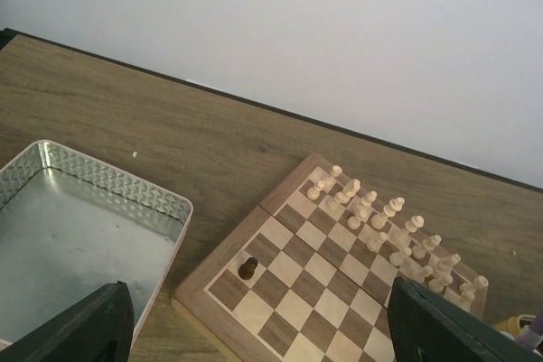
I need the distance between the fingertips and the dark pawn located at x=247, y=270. Approximately 10.2 in.
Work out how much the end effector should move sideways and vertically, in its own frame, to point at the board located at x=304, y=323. Move 1.7 in to the right and 8.1 in down.
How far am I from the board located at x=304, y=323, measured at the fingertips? Estimated at 10.9 in.
